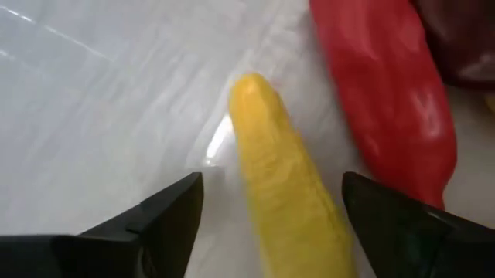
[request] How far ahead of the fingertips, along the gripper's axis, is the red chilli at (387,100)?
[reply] Approximately 1.5 cm.
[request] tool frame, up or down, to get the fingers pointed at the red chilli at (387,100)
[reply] Up.
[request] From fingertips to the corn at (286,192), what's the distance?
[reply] Approximately 1.0 cm.
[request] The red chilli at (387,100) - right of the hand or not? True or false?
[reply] True.
